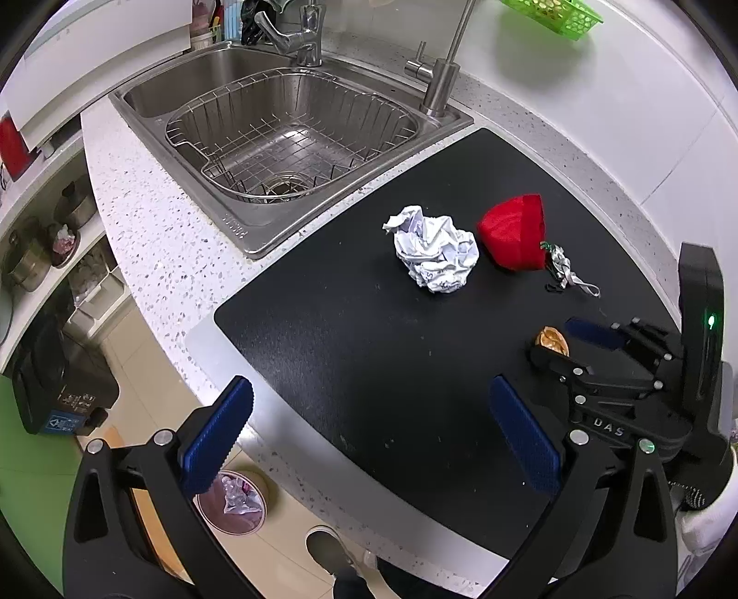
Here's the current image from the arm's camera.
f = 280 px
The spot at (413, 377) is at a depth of 17.8 centimeters.
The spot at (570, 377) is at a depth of 14.7 centimeters.
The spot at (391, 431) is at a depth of 16.0 centimeters.
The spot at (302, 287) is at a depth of 19.3 centimeters.
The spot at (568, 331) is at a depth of 21.0 centimeters.
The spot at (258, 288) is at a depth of 18.7 centimeters.
